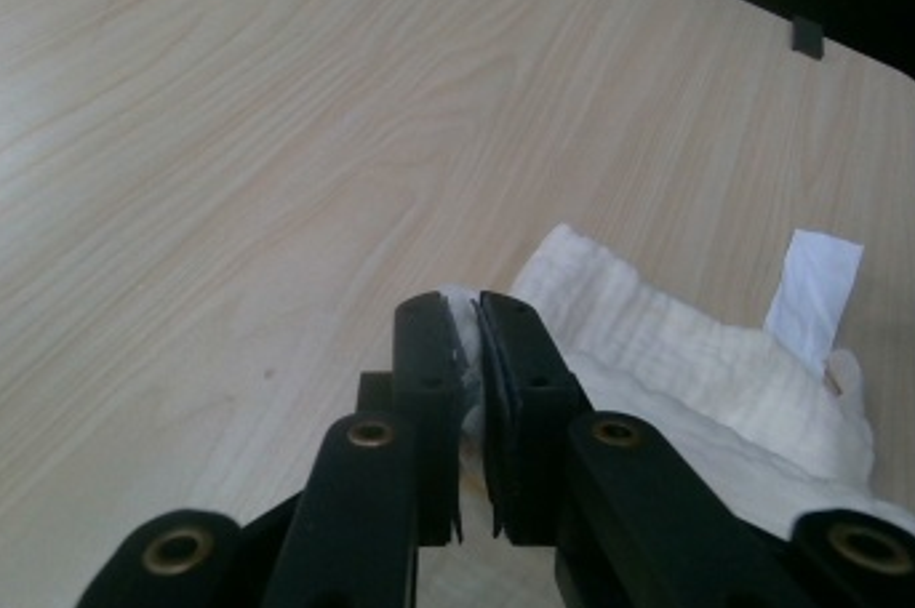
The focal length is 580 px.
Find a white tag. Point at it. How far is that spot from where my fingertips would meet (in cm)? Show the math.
Where the fingertips would meet: at (455, 342), depth ≈ 11.4 cm
White tag: at (814, 286), depth ≈ 26.0 cm
Ahead = object depth - fingertip depth = 26.0 - 11.4 = 14.6 cm
Right of the fingertips ≈ 17.6 cm
Down from the fingertips ≈ -1.6 cm
Straight-line distance = sqrt(ahead^2 + right^2 + down^2) = sqrt(14.6^2 + 17.6^2 + (-1.6)^2) = 22.9 cm
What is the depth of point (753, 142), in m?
0.314
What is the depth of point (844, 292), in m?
0.262
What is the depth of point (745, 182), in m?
0.294
